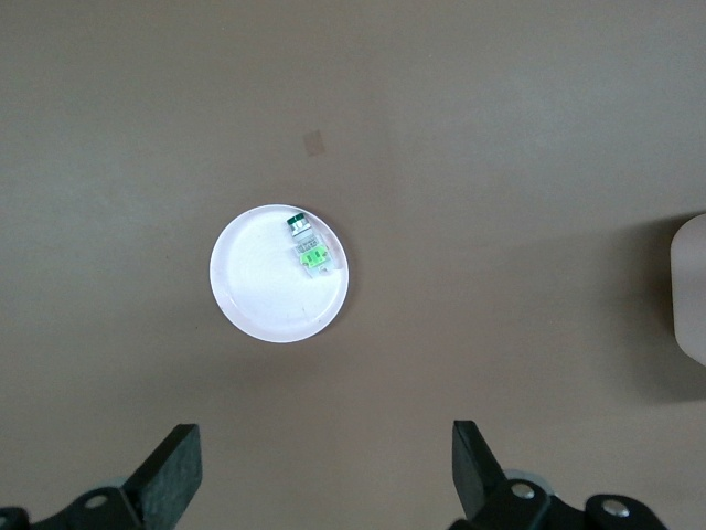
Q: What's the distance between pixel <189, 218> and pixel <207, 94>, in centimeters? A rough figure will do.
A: Close to 16 cm.
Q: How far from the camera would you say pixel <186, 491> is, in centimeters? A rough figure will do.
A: Looks like 14 cm.
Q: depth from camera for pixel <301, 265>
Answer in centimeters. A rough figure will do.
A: The camera is 58 cm from pixel <301, 265>.
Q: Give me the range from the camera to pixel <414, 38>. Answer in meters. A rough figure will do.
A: 0.53 m, roughly.
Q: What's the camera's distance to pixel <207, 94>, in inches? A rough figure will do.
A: Approximately 22 in.
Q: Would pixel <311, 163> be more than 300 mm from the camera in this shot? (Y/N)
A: Y
